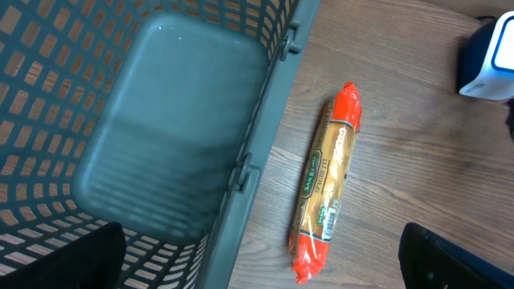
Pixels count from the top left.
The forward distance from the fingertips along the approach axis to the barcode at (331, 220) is 23.2 centimeters.
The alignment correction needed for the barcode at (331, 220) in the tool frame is 10.9 centimeters to the right and 20.1 centimeters down.
